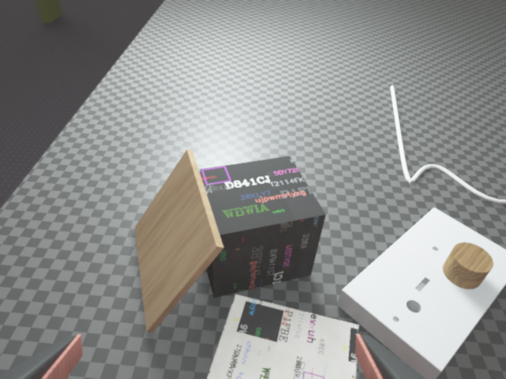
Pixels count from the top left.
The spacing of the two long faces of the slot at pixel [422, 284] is 0.5 centimeters.
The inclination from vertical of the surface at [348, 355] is 90 deg.
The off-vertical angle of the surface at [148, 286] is 34 deg.
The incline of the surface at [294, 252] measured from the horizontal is 90 deg.
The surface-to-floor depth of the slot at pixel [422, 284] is 0.8 centimeters.
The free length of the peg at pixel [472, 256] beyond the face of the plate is 2.2 centimeters.
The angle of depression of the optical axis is 42 deg.
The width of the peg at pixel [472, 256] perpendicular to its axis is 3.1 centimeters.
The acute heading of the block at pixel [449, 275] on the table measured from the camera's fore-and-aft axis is 45 deg.
